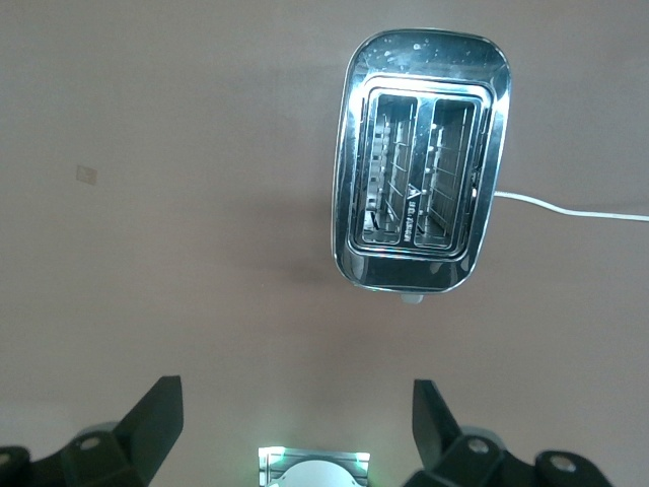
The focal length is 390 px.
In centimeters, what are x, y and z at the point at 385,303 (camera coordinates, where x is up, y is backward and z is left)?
(-9.1, -60.7, -9.1)

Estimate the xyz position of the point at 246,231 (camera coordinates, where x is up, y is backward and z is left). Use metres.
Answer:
(0.020, -0.584, 0.119)

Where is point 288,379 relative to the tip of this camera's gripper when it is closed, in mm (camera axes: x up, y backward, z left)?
(-164, -487, 53)

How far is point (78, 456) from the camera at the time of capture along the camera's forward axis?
0.10 meters

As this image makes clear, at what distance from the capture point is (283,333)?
2.058 feet

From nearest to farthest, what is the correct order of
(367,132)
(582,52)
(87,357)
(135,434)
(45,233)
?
1. (135,434)
2. (367,132)
3. (582,52)
4. (45,233)
5. (87,357)

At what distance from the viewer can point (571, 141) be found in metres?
0.53

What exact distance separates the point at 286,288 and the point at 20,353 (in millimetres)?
474

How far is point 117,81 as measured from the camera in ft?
1.74

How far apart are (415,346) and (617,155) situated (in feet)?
1.29

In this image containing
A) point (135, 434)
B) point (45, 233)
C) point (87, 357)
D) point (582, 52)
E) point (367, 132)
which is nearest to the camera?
point (135, 434)

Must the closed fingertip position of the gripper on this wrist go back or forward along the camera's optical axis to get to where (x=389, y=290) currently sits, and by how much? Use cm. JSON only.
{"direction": "forward", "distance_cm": 24.2}

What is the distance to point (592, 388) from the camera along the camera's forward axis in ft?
2.08

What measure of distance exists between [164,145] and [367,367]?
459 mm

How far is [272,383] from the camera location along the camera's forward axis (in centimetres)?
65.4

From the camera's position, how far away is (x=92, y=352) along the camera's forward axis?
2.140 ft

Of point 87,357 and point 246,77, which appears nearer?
point 246,77

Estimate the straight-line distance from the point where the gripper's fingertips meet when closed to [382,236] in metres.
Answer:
0.26

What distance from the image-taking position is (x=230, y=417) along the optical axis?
0.68 m

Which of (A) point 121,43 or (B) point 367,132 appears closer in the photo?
(B) point 367,132

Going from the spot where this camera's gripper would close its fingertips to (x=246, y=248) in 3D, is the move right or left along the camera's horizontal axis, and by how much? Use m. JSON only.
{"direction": "left", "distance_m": 0.110}

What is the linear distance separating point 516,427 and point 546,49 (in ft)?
1.92

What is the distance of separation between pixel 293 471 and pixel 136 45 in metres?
0.71

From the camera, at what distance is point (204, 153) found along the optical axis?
55.5 cm

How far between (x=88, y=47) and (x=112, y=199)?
20.6cm

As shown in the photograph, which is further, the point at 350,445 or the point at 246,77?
the point at 350,445

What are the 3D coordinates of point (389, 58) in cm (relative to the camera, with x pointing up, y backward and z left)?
(16.5, -34.5, -5.6)
